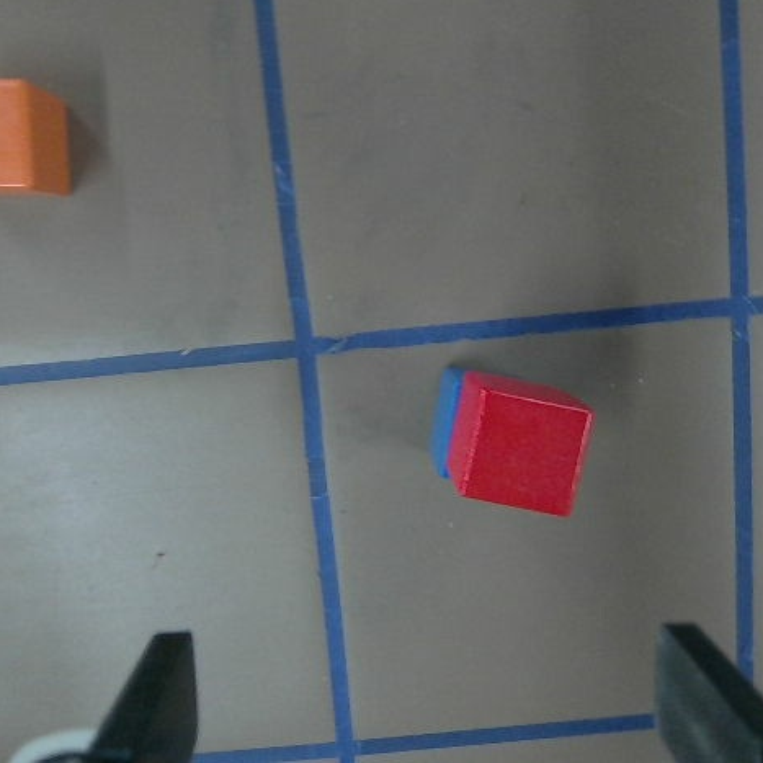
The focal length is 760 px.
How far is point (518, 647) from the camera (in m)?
0.437
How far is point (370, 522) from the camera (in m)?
0.425
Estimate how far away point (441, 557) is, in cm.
42.9
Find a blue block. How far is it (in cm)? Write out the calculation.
Pixel: (450, 391)
Endpoints: (437, 471), (454, 368)
Apparent span = sqrt((454 - 437)**2 + (471 - 368)**2) = 104 px
Real span ~ 5.3 cm
Depth = focal length * real span / apparent span = 760 * 5.3 / 104 = 38.7 cm
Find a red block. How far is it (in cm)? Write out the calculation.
Pixel: (518, 435)
Endpoints: (453, 430), (582, 457)
Apparent span = sqrt((582 - 453)**2 + (457 - 430)**2) = 132 px
Real span ~ 5.9 cm
Depth = focal length * real span / apparent span = 760 * 5.9 / 132 = 34.0 cm
